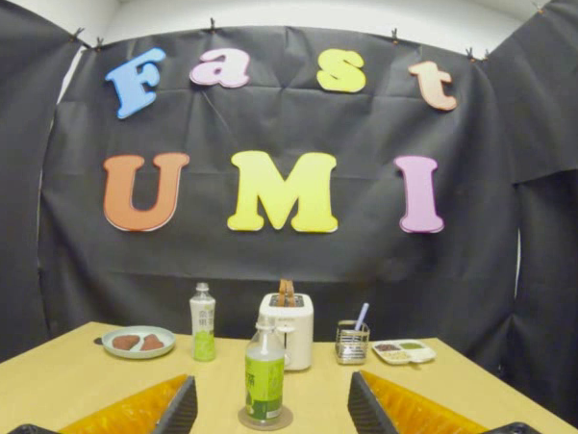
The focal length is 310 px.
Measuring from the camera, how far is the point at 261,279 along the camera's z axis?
0.929m

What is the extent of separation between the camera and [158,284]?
2.991 ft

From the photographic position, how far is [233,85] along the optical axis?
1.059 meters

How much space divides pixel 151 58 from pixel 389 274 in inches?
53.14

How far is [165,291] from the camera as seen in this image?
910mm

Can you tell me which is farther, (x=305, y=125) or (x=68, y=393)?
(x=305, y=125)

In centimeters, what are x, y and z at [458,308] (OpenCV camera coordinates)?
(59.2, 34.0, 91.2)

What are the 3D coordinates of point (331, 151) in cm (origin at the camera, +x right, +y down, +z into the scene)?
(14.4, -25.9, 103.5)

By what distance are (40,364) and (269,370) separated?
0.544m

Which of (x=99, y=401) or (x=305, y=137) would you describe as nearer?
(x=99, y=401)

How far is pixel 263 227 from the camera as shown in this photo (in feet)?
3.185

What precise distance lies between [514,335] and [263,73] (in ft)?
4.859

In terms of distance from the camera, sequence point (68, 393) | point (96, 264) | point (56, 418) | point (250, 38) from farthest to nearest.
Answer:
1. point (250, 38)
2. point (96, 264)
3. point (68, 393)
4. point (56, 418)

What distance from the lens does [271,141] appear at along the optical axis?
1.035 metres

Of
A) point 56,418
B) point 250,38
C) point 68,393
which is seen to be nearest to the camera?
point 56,418

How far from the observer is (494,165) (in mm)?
982

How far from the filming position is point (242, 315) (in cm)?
90.5

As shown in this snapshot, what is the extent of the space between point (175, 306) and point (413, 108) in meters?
1.171

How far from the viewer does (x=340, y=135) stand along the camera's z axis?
3.439 ft

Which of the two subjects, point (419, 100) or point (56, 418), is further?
point (419, 100)

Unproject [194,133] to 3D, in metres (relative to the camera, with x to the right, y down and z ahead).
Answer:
(-0.323, -0.345, 1.020)

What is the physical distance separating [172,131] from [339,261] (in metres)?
0.768

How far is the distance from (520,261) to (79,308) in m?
1.632
